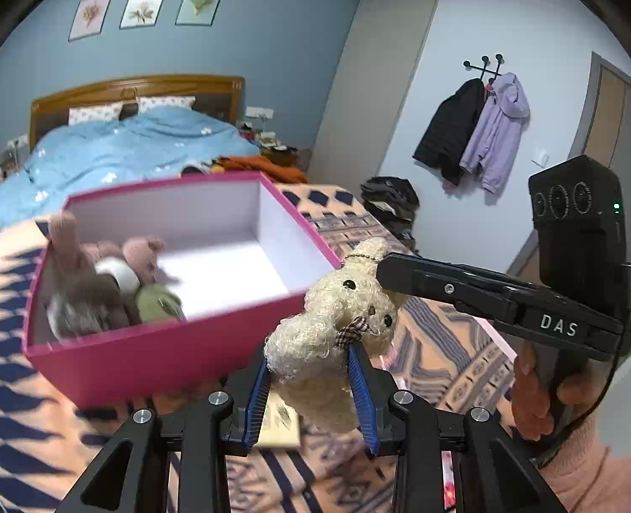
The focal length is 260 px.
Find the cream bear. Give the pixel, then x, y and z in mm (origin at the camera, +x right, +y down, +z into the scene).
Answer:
(335, 323), at (8, 28, 106)

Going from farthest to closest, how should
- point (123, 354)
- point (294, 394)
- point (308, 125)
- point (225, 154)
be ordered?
point (308, 125) > point (225, 154) > point (123, 354) > point (294, 394)

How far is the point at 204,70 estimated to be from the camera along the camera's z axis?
1.50 m

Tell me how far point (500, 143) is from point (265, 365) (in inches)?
59.30

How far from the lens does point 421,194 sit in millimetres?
1595

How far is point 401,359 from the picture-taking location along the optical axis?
309 millimetres

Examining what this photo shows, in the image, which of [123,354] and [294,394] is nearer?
[294,394]

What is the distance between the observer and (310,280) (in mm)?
300

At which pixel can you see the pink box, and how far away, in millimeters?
(149, 361), 155 millimeters

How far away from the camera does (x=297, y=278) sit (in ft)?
1.06

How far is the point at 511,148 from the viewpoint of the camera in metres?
1.00

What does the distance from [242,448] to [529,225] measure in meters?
1.52

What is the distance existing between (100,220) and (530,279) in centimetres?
165.6

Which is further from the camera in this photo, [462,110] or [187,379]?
[462,110]

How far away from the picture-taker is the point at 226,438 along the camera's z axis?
0.06m

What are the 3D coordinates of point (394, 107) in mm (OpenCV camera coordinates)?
(568, -1094, 1623)

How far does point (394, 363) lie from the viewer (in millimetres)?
301

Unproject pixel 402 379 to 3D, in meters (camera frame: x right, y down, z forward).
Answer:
(0.108, 0.148, 0.282)

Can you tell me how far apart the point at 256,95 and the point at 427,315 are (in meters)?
2.17
